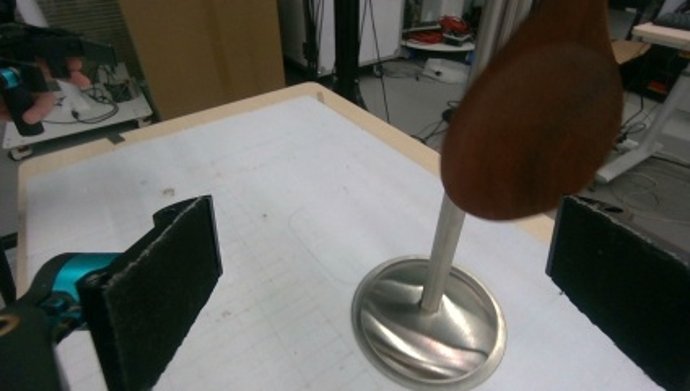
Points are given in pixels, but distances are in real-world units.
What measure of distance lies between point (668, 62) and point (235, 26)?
254.3cm

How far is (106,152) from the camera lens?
625 mm

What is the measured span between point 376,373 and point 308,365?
0.198ft

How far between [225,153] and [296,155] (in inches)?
4.69

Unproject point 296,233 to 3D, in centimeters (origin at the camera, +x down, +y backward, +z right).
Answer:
(4.8, -43.8, -5.9)

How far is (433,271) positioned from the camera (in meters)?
0.298

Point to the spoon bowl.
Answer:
(534,114)

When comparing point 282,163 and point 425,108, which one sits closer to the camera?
point 282,163

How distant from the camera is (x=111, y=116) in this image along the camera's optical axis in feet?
6.378

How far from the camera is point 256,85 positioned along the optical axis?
2112mm

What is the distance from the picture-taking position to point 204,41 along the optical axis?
1.839m

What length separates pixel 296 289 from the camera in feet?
1.228

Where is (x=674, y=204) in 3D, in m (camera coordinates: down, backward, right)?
(0.041, -1.456, 1.366)

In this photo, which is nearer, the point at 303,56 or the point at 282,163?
the point at 282,163

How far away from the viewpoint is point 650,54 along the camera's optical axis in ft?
7.189

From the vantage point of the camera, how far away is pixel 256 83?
210.8cm

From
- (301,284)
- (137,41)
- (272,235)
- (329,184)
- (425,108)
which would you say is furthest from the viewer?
(425,108)

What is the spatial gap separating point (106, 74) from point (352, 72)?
1.579m
